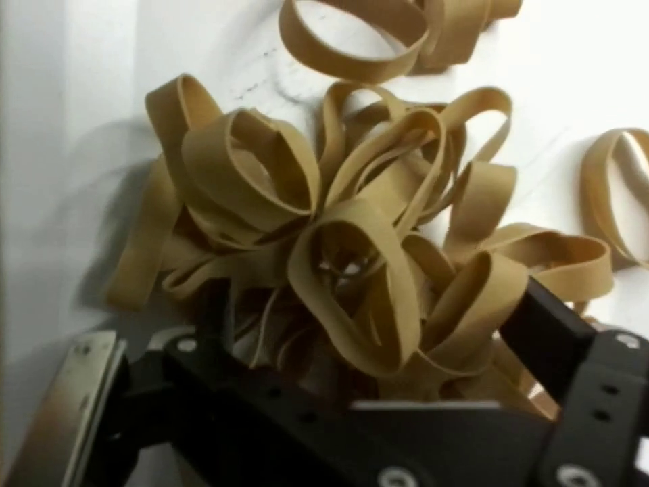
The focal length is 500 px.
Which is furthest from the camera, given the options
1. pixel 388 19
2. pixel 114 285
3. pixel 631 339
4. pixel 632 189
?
pixel 632 189

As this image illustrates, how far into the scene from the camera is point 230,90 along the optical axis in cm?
16.5

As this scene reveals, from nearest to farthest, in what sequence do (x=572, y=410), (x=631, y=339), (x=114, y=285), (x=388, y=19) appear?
(x=572, y=410) < (x=631, y=339) < (x=114, y=285) < (x=388, y=19)

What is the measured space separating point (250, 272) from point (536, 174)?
0.370 feet

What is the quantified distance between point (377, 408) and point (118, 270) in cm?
9.3

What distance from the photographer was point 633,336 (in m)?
0.12

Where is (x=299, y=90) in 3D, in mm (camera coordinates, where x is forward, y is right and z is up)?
(169, -9, 52)

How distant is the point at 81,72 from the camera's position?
0.15 metres

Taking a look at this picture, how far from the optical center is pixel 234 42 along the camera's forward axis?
162mm

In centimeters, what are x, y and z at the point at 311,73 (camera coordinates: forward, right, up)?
(16.9, -0.5, 5.8)

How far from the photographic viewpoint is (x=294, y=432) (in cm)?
8.0

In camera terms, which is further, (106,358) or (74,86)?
(74,86)

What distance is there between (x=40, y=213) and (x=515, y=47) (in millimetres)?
173

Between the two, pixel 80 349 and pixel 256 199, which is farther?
pixel 256 199

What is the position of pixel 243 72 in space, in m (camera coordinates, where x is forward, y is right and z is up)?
(0.165, -0.027, 0.058)

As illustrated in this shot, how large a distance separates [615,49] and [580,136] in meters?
0.03

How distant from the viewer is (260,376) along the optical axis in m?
0.10

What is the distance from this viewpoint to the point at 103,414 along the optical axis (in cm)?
9.1

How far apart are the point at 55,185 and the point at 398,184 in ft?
0.37

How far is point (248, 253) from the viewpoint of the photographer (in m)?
0.15

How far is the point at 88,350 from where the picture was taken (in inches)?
4.18

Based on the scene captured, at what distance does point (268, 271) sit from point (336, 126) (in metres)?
0.05

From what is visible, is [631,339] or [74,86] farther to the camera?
[74,86]
